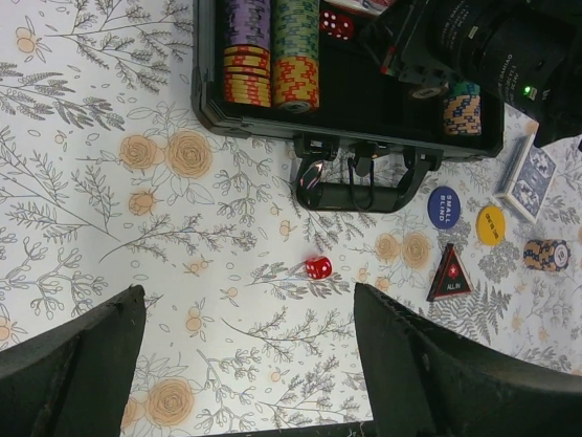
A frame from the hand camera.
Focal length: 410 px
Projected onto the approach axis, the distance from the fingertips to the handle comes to 7.3 inches.
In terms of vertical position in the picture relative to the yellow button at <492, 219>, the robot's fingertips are further down.
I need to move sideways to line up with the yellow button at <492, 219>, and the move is 11.4 inches right.
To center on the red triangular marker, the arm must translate right.
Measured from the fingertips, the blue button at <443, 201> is 14.8 inches away.
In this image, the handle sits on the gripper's right.
